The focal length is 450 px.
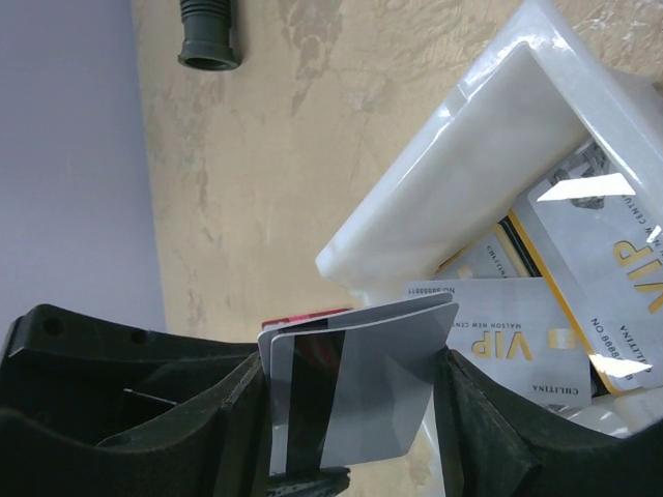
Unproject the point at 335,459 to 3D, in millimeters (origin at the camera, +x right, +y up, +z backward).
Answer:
(1, -64, -135)

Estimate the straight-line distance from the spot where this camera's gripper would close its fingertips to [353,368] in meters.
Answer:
0.03

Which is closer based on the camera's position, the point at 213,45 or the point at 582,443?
the point at 582,443

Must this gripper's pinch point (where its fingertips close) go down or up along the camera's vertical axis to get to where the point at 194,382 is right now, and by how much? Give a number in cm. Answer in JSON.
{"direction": "down", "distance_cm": 3.0}

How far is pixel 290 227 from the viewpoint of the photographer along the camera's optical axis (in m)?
0.40

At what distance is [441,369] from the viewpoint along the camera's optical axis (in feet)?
0.37

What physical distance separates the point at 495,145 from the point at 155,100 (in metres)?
0.68

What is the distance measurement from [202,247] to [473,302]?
0.47m

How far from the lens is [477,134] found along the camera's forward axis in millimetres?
141

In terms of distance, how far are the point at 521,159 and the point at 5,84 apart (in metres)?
0.84

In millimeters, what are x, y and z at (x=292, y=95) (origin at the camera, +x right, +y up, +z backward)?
(-31, 124, -371)

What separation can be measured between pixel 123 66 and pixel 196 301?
45.0cm

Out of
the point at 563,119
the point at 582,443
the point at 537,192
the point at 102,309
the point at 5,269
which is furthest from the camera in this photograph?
the point at 102,309

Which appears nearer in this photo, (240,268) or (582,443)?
(582,443)

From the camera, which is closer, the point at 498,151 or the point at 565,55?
the point at 565,55

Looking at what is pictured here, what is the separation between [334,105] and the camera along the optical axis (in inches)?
12.75

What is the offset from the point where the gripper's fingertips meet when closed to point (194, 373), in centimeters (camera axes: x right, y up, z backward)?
(-6.7, -2.5, -4.8)

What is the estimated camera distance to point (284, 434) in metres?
0.13

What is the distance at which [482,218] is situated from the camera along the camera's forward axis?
8.07 inches

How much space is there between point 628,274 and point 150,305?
830 mm

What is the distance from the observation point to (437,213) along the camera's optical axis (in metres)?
0.18

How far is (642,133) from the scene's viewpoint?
0.306 ft

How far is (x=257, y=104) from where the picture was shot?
0.43m

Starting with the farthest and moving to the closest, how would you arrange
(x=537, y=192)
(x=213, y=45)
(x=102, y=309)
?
(x=102, y=309) → (x=213, y=45) → (x=537, y=192)

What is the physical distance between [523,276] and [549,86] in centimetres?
9.5

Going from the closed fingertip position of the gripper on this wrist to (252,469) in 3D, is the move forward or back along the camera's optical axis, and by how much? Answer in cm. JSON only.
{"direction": "back", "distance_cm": 5.5}

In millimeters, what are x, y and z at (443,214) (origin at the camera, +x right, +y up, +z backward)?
(48, 14, -188)
